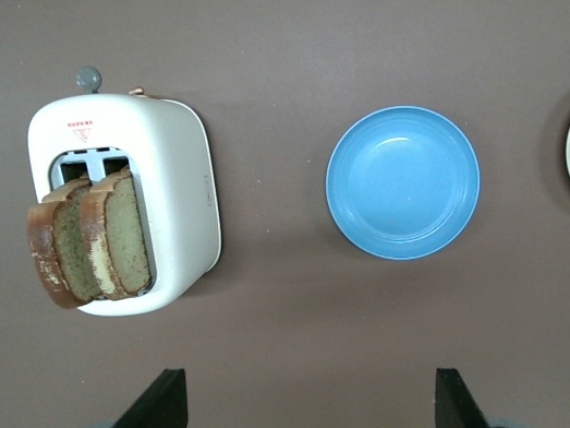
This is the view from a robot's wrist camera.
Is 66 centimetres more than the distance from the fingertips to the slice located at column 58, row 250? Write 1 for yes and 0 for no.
1
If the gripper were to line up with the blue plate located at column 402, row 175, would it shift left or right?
Right
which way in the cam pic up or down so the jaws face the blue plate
Up
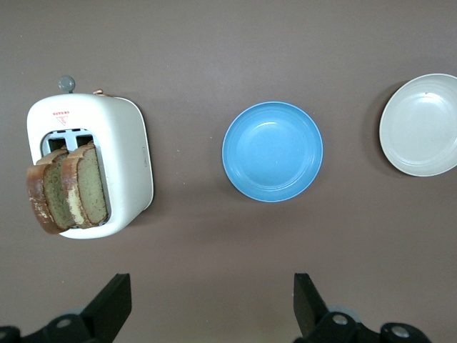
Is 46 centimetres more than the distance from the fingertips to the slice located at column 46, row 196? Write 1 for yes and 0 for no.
1
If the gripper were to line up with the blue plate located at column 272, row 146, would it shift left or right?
Right
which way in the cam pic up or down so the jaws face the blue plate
Up
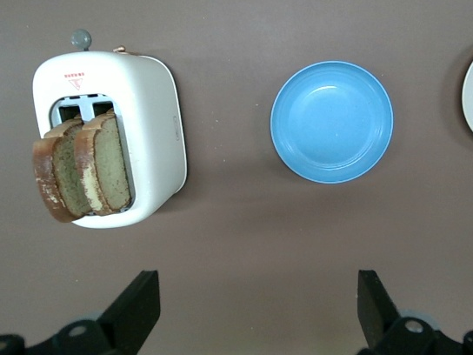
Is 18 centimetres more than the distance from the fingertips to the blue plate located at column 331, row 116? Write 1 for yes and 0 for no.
0
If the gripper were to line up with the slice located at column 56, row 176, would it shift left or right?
Left
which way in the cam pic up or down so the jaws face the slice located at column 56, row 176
Up
